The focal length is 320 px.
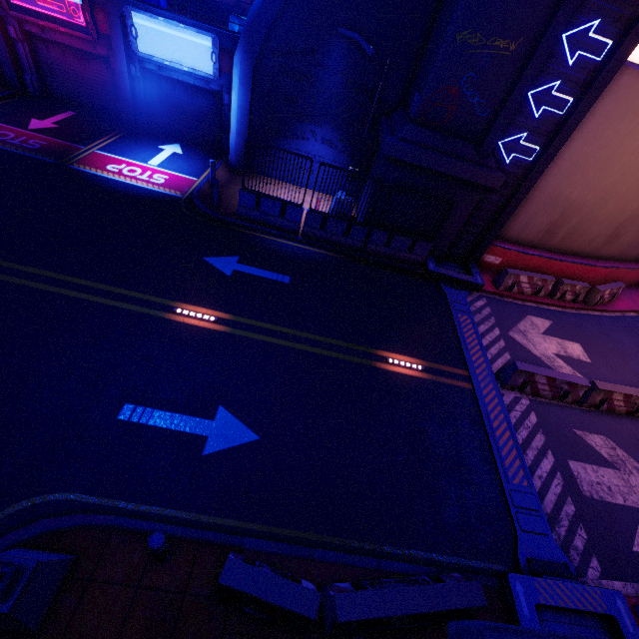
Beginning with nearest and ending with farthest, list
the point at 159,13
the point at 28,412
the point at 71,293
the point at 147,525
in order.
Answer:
the point at 147,525 → the point at 28,412 → the point at 71,293 → the point at 159,13

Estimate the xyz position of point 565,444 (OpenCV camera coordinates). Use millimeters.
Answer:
(6951, 3539, 9023)

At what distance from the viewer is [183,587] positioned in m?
4.96

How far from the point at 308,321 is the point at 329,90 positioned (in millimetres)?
9847

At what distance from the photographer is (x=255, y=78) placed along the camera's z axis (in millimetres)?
12844

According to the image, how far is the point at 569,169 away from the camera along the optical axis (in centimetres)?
1204

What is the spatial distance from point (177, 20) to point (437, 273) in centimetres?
1461

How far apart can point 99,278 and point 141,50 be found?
1159 cm

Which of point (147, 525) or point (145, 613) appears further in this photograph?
point (147, 525)

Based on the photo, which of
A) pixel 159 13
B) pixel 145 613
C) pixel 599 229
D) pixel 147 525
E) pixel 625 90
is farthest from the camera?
pixel 599 229

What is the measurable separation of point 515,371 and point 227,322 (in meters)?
8.59

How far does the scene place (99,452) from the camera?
609cm

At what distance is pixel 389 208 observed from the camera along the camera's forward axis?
11.9 meters

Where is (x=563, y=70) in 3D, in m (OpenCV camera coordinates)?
(7.29, -7.44, 9.55)

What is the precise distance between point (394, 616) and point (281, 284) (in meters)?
8.53

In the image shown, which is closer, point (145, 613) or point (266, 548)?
point (145, 613)

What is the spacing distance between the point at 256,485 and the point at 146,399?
3028 mm

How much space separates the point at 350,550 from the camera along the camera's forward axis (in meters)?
6.01

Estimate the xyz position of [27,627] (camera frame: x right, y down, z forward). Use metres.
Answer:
(-3.77, 3.98, 4.12)

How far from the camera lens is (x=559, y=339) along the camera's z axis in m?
12.5

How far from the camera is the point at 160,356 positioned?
7.77 m

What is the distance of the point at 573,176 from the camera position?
40.1ft

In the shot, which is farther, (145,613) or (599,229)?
(599,229)
